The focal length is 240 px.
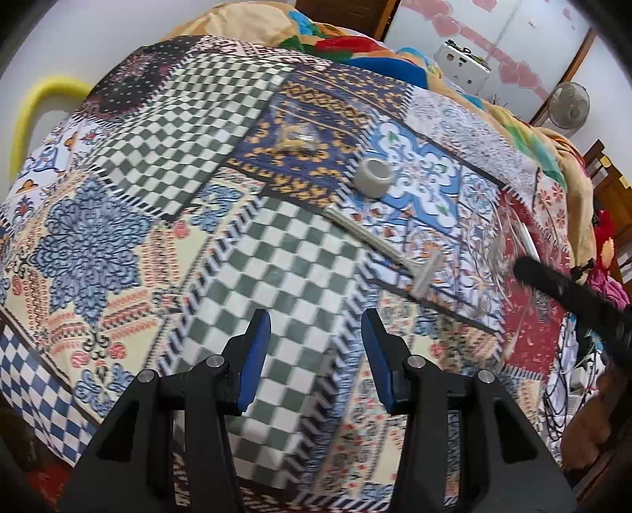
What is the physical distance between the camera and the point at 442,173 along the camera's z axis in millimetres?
265

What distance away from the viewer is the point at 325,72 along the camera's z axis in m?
0.27

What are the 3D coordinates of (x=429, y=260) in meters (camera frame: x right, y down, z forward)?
(0.104, 0.005, 0.204)

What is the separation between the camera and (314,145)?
0.23 m

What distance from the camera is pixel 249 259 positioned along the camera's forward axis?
170 mm

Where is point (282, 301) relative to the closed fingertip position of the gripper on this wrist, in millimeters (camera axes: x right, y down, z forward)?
(-23, -3, 31)

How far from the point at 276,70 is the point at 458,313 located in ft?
1.14

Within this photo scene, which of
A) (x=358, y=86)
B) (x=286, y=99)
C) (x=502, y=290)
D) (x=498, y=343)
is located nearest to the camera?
(x=498, y=343)

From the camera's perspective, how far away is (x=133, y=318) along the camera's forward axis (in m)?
0.13

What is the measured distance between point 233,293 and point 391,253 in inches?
5.05

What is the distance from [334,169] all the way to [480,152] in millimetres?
229

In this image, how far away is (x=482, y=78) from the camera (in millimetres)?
939

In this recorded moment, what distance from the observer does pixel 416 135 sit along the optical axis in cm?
26.9

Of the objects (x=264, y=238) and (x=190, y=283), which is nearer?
(x=190, y=283)

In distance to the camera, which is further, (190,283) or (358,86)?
(358,86)

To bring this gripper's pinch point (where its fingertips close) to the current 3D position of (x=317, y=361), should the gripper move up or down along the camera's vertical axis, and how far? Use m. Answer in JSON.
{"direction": "down", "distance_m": 0.035}

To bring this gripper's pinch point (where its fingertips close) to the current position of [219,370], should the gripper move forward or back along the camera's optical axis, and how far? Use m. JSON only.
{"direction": "back", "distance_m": 0.059}

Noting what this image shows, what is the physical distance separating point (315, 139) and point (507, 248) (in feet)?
0.90

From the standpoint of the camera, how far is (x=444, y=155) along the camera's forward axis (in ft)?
0.89

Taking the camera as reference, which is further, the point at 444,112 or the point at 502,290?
the point at 444,112

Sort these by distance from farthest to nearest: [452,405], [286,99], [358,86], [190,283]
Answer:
[358,86]
[286,99]
[190,283]
[452,405]

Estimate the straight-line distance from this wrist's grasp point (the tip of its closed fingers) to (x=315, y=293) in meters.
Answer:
0.04

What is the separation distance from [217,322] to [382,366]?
110mm

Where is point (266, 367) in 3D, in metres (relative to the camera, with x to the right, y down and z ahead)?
(-0.032, 0.071, 0.139)

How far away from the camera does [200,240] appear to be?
17.0 cm

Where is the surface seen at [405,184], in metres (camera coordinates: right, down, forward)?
(0.095, -0.075, 0.239)

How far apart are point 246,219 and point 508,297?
286 mm
